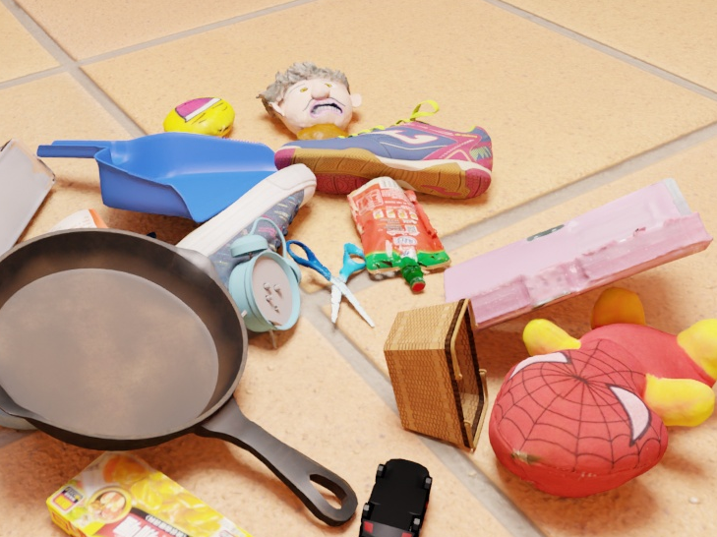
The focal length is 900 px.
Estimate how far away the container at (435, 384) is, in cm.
72.7
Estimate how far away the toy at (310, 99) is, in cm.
113.8
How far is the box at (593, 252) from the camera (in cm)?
79.0
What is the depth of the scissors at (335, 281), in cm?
88.4
